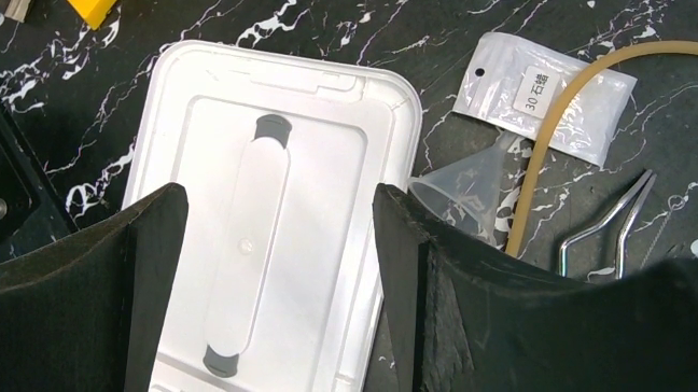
the white packet at (520,73) sideways distance from gripper - right by 15 cm
the funnel at (457,190) horizontal side vs hand - right
remaining gripper advance to the white lid at (279,133) - 15 cm
